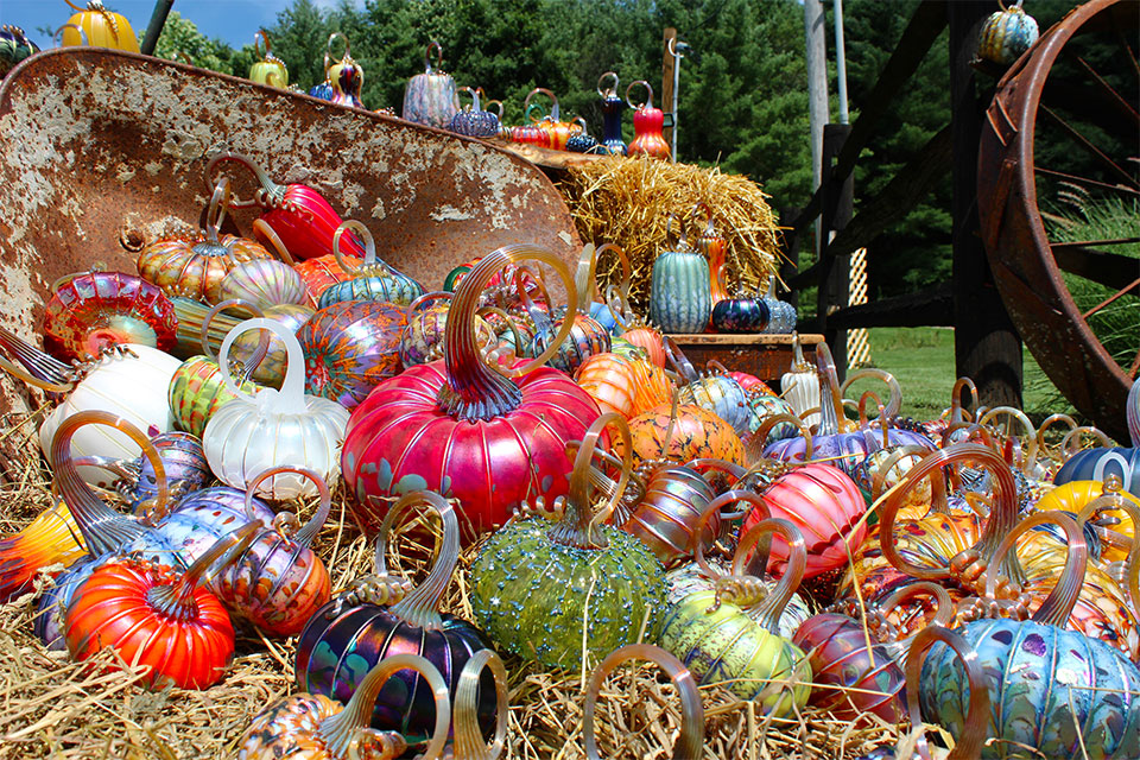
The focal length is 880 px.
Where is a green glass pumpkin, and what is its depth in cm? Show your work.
Pixel: (569, 577)
Edge pixels: (521, 656), (628, 432)
Size in pixels = sqrt((628 - 521)^2 + (656 - 432)^2) = 248 px
Actual size: about 20.1 cm
Distance from the camera = focal length * actual size / size in pixels = 880 * 20.1 / 248 = 71.3 cm
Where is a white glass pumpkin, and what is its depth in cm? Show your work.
Pixel: (273, 426)
Edge pixels: (252, 320), (290, 498)
Size in pixels = sqrt((290 - 252)^2 + (498 - 320)^2) = 182 px
Actual size: about 20.2 cm
Distance from the camera = focal length * actual size / size in pixels = 880 * 20.2 / 182 = 97.7 cm
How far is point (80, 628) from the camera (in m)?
0.70
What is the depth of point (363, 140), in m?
1.71
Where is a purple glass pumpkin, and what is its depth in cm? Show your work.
Pixel: (394, 633)
Edge pixels: (373, 726), (456, 517)
Size in pixels = sqrt((456 - 373)^2 + (726 - 517)^2) = 225 px
Actual size: about 17.0 cm
Distance from the camera = focal length * actual size / size in pixels = 880 * 17.0 / 225 = 66.5 cm
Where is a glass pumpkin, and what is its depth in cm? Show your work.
Pixel: (469, 422)
Edge pixels: (355, 517), (574, 303)
Size in pixels = sqrt((574 - 355)^2 + (517 - 303)^2) = 306 px
Actual size: about 31.9 cm
Distance from the camera = focal length * actual size / size in pixels = 880 * 31.9 / 306 = 91.7 cm
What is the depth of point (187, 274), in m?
1.39
